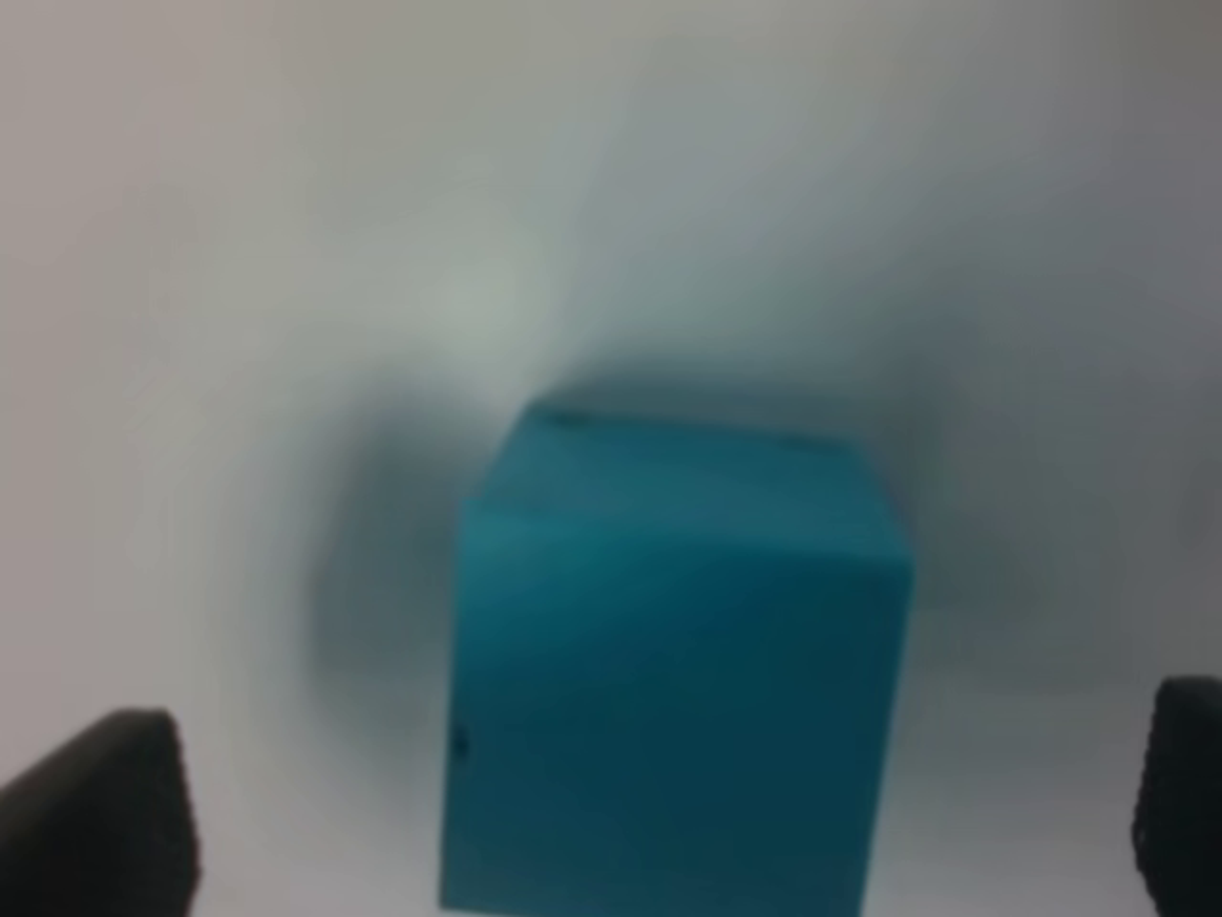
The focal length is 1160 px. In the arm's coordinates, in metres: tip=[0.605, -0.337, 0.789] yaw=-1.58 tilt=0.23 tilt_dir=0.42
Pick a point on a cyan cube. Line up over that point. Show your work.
Cyan cube: at (684, 593)
Where the gripper would land: (639, 749)
Offset right in the picture ≈ 0.004 m
Offset up in the picture ≈ 0.022 m
Picture right, in the arm's axes = (cos(yaw), sin(yaw)) = (cos(-1.58), sin(-1.58)) = (-0.009, -1.000)
Picture up, in the arm's axes = (-sin(yaw), cos(yaw)) = (1.000, -0.009)
Move = offset right × picture right + offset up × picture up = 0.004 × (-0.009, -1.000) + 0.022 × (1.000, -0.009) = (0.022, -0.004) m
New position = tip + move = (0.605, -0.337) + (0.022, -0.004) = (0.627, -0.341) m
Distance to move = √(0.022² + (-0.004)²) = 0.022 m
Already lined up (within 0.02 m)? 0.022 ≥ 0.02, so no
